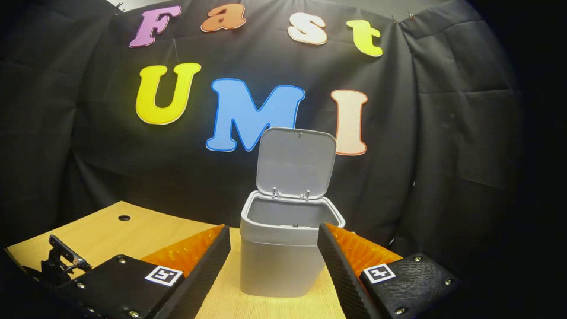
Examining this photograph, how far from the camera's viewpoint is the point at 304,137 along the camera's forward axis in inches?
17.78

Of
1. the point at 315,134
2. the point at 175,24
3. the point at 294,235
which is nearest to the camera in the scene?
the point at 294,235

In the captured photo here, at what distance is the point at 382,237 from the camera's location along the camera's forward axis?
2.564 feet

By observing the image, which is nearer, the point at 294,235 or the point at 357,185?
the point at 294,235

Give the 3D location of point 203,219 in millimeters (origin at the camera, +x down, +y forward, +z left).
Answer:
(288, 705, 331)

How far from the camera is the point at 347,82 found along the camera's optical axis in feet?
2.306

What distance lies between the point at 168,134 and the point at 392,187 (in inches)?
39.17

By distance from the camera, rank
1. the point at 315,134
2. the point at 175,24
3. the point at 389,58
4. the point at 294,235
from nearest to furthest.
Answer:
the point at 294,235
the point at 315,134
the point at 175,24
the point at 389,58

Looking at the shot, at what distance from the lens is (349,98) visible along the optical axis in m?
0.707

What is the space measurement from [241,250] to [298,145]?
0.300 m

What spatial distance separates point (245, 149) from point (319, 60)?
0.515 meters

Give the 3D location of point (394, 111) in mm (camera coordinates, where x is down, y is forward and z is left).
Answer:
(-237, 730, -508)

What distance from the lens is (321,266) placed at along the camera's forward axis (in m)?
0.322

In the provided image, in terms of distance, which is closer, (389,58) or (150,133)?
(150,133)

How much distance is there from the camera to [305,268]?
0.320 m

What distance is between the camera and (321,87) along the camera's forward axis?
691 mm

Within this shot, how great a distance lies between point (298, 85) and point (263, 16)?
44.2 centimetres

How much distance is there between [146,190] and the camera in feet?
2.110

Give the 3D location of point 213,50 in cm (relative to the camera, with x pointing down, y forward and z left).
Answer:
(-50.0, 61.0, 28.4)

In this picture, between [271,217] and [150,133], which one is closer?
[271,217]

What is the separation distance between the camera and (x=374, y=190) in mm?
760

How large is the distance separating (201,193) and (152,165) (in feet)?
0.816

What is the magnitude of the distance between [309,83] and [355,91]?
205 millimetres
